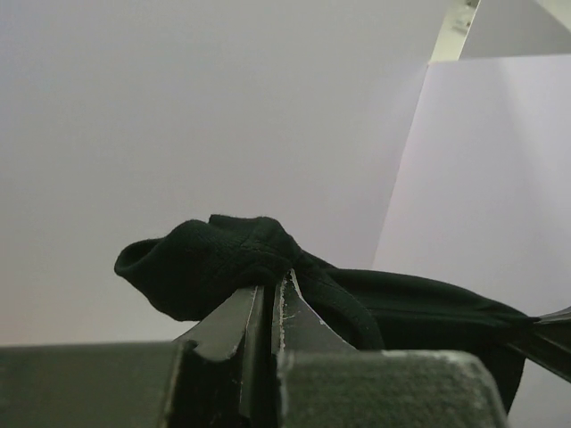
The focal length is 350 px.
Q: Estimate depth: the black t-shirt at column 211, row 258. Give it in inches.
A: 4.7 in
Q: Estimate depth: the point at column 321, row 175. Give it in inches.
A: 34.2 in
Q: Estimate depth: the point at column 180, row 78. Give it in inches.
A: 24.3 in
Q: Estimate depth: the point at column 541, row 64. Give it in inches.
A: 28.1 in
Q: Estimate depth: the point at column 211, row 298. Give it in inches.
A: 4.8 in
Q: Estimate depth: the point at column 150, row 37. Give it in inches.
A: 22.5 in
